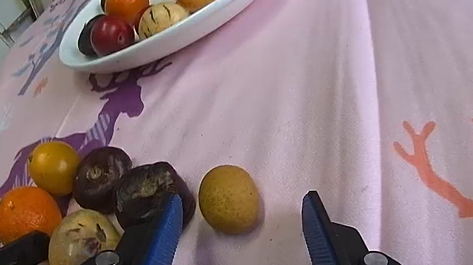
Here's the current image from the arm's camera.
For a grab at the centre of this view, which way should the robot correct to get the small red fruit near x=112, y=32, left or right?
Answer:
left
If a second camera were placed far out along the first camera's view direction, facing back at it, which object would it see as closer, the small red fruit near x=112, y=32 or the pale speckled fruit near x=228, y=194?
Answer:
the small red fruit
Which side of the pale speckled fruit near x=228, y=194 is the inner side, facing the small red fruit near x=112, y=32, in the image, right or left?
Answer:
left
Suppose someone stood far beyond both objects, looking straight back toward the camera. Which would be nearer to them, the small red fruit near x=112, y=32 or the pale speckled fruit near x=228, y=194?
Answer:
the small red fruit
